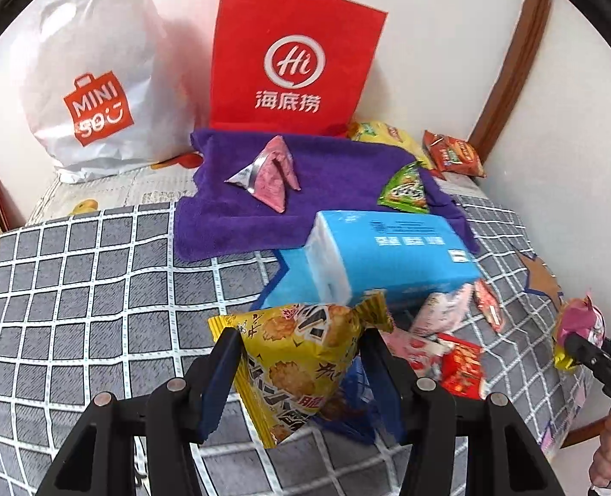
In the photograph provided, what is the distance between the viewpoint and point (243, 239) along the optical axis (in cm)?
23.4

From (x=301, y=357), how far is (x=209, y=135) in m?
0.347

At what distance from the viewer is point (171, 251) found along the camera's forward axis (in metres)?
0.224

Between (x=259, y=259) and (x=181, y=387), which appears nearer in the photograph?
(x=181, y=387)

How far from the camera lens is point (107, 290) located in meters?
0.184

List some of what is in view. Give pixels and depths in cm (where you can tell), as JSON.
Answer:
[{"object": "green packet", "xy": [405, 188], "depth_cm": 34.1}, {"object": "white plastic bag", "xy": [95, 90]}, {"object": "purple towel", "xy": [339, 184], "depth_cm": 36.6}, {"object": "red paper bag", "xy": [292, 60], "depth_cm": 29.9}, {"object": "pink triangular packet", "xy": [273, 175], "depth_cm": 28.3}, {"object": "blue tissue pack", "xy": [390, 252], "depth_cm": 20.5}]

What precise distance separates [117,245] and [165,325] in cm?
11.1

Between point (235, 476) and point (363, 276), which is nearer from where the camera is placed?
point (235, 476)

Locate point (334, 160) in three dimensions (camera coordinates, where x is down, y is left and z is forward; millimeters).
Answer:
(-141, -47, 408)

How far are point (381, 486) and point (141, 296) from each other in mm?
242

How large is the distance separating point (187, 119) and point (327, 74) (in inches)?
8.46

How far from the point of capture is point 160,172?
1.036 feet

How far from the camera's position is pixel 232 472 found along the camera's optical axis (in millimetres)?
115

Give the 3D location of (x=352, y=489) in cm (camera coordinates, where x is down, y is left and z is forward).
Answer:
(16.3, -3.4, 12.0)

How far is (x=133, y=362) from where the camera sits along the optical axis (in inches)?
5.94

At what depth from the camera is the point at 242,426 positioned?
0.468ft

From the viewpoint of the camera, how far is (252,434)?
0.140 m

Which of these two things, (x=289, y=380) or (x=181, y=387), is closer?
(x=181, y=387)
